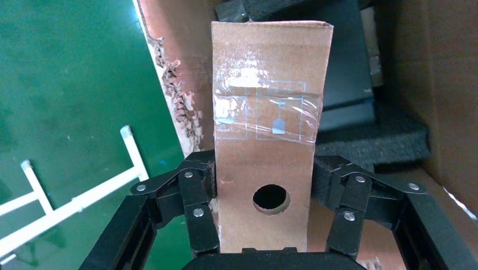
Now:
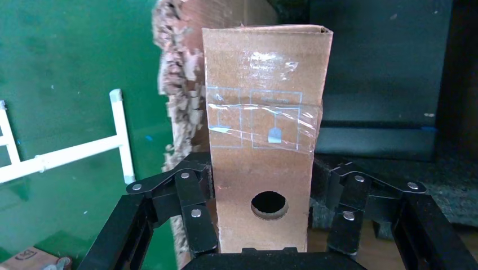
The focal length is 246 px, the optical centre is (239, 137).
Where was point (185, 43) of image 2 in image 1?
[182, 89]
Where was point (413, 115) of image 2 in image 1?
[357, 93]
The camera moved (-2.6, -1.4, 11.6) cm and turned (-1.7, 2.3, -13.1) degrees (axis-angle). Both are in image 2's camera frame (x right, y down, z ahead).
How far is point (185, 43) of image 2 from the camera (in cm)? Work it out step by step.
Match in image 1: (182, 89)
Lens distortion: small
Without the rotation = (182, 89) rotated by (1.7, -2.3, 13.1) degrees = (185, 68)
Disparity in y = 68 − 43 = 25 px
Pixels from centre = 68 − 137 = -69 px
Depth = (focal length × move down − pixels from centre × move ahead) ÷ disparity = (246 × (-1.4) − (-69) × 11.6) ÷ 25 = (-344.4 − (-800.4)) ÷ 25 = 456 ÷ 25 = 18.2 cm
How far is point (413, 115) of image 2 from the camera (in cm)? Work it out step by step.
Match in image 1: (357, 93)
Lens distortion: small
Without the rotation = (357, 93) rotated by (1.7, -2.3, 13.1) degrees = (353, 113)
Disparity in x = 353 − 413 = -60 px
Pixels from centre = 353 − 239 = 114 px
Depth = (focal length × move right − pixels from centre × move ahead) ÷ disparity = (246 × (-2.6) − 114 × 11.6) ÷ (-60) = (-639.6 − 1322.4) ÷ (-60) = -1962 ÷ (-60) = 32.7 cm
